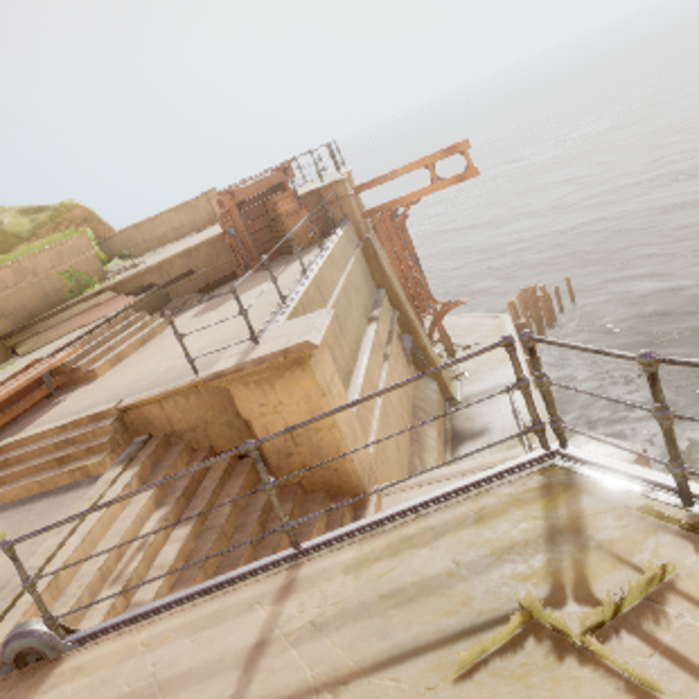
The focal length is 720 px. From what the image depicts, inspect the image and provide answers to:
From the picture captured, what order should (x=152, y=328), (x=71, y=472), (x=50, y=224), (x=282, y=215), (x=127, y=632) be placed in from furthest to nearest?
(x=50, y=224), (x=282, y=215), (x=152, y=328), (x=71, y=472), (x=127, y=632)

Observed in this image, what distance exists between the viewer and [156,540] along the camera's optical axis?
8.05 meters

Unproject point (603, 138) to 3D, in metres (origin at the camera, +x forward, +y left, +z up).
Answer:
(74.35, -24.34, 20.68)

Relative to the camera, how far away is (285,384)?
9326 mm

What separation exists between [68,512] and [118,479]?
83 cm

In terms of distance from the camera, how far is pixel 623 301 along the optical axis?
30.8 meters

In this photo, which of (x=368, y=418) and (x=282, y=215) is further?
(x=282, y=215)

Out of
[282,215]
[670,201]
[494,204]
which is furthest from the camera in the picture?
[494,204]

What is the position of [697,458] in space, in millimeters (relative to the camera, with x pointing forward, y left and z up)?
(17808, -7891, -2526)

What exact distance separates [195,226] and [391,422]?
12118 mm

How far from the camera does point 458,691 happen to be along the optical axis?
383 centimetres

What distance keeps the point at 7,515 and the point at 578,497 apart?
24.6 feet

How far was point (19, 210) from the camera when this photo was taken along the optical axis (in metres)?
22.6

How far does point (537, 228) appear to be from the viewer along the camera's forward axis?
48.7m

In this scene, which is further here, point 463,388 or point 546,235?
point 546,235

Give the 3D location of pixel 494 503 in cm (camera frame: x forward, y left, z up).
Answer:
(535, -101, -111)

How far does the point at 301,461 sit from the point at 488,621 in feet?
18.4

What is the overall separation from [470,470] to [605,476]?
4.80m

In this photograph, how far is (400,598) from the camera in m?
4.70

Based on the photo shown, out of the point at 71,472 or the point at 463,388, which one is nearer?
the point at 71,472

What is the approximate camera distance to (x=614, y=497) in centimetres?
494

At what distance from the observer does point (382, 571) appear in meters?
5.04

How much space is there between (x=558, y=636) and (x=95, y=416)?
25.8ft
